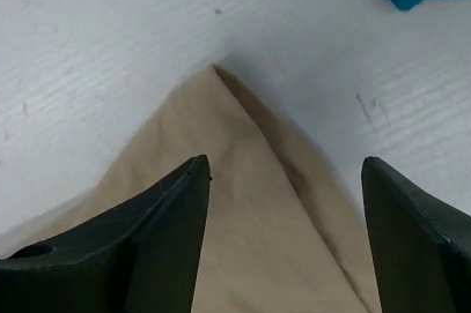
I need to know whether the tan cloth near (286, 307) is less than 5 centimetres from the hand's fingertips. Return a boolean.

False

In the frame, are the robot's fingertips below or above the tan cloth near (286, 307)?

Above

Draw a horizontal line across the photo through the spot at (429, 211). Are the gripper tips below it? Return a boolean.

False

